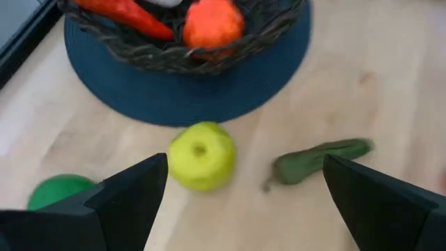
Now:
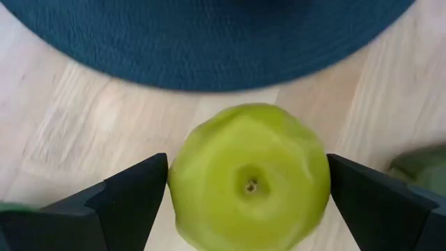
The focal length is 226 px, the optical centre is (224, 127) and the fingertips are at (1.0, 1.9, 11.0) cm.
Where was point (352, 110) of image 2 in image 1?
[255, 137]
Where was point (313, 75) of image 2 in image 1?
[234, 119]
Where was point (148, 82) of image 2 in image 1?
[153, 121]
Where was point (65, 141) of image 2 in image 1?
[104, 150]
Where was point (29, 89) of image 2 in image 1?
[89, 124]
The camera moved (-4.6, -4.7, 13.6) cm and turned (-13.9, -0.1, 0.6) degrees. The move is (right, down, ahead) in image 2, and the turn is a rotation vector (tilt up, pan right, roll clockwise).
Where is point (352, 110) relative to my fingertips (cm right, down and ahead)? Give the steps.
In image 1: (255, 137)
Lens distortion: small
Without the rotation = (255, 137) rotated by (13.9, 0.1, -0.6) degrees = (256, 81)
Disparity in x = 256 - 352 = -96 px
Pixels from centre = 256 - 224 = 32 px
Depth = (focal length · move right - pixels from centre · move ahead) / disparity = (226 · (-4.6) - 32 · 13.6) / (-96) = (-1039.6 - 435.2) / (-96) = -1474.8 / (-96) = 15.4 cm
Right of the camera = (x - centre x) · depth / focal length = (352 - 224) · 15.4 / 226 = 8.7 cm
Down from the camera = (y - centre y) · depth / focal length = (110 - 127) · 15.4 / 226 = -1.2 cm
Offset = (right, down, depth) - fingertips = (8.7, -1.2, 15.4) - (1.0, 1.9, 11.0) = (7.7, -3.1, 4.4) cm
Between the fingers? no
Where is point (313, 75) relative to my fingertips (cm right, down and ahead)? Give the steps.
In image 1: (234, 119)
Lens distortion: small
Without the rotation = (234, 119) rotated by (13.9, 0.1, -0.6) degrees = (234, 62)
Disparity in x = 234 - 313 = -79 px
Pixels from centre = 234 - 224 = 10 px
Depth = (focal length · move right - pixels from centre · move ahead) / disparity = (226 · (-4.6) - 10 · 13.6) / (-79) = (-1039.6 - 136) / (-79) = -1175.6 / (-79) = 14.9 cm
Right of the camera = (x - centre x) · depth / focal length = (313 - 224) · 14.9 / 226 = 5.9 cm
Down from the camera = (y - centre y) · depth / focal length = (75 - 127) · 14.9 / 226 = -3.4 cm
Offset = (right, down, depth) - fingertips = (5.9, -3.4, 14.9) - (1.0, 1.9, 11.0) = (4.9, -5.3, 3.9) cm
Between the fingers? no
